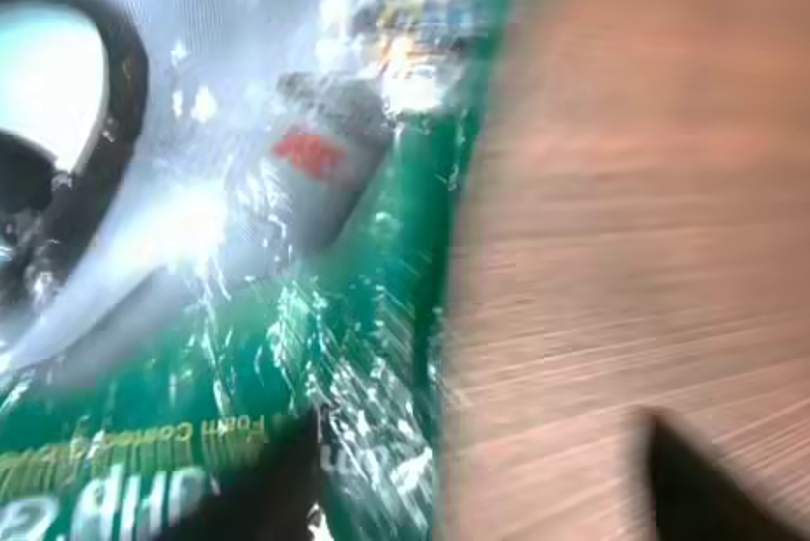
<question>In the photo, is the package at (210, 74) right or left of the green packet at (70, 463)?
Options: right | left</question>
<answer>right</answer>
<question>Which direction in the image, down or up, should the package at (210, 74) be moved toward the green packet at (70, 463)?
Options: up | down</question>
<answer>down</answer>
